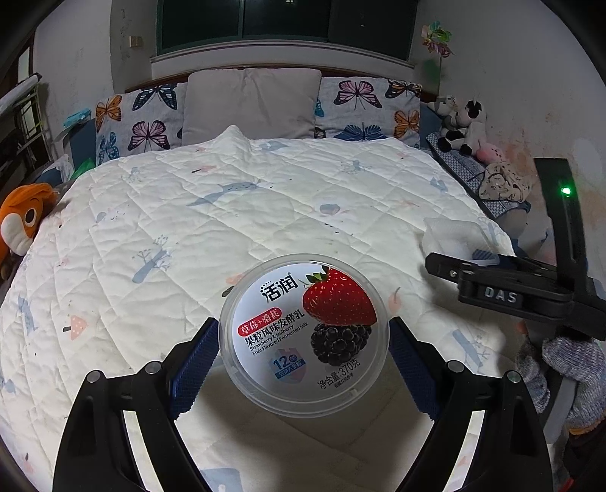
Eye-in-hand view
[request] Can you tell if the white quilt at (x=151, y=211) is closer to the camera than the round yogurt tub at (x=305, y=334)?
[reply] no
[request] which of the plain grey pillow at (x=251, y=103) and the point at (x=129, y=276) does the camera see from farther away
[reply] It would be the plain grey pillow at (x=251, y=103).
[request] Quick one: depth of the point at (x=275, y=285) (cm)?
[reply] I'd estimate 12.1 centimeters.
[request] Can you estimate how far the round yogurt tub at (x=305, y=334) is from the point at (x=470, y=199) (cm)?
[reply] 38.9 centimeters
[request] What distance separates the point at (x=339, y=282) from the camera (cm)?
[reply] It's roughly 12.2 centimeters from the lens.
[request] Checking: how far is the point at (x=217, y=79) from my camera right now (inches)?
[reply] The point at (x=217, y=79) sits about 28.5 inches away.
